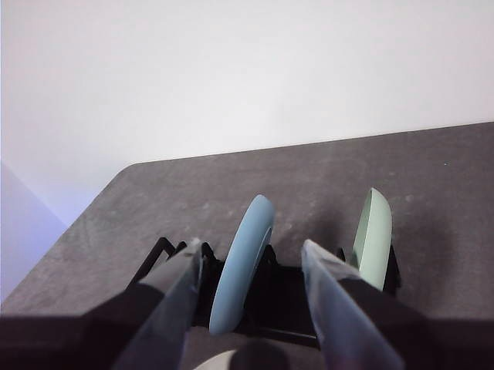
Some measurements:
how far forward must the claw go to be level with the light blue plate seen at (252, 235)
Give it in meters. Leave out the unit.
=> 0.242
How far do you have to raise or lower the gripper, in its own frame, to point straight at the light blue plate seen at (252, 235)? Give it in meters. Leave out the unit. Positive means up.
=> -0.131
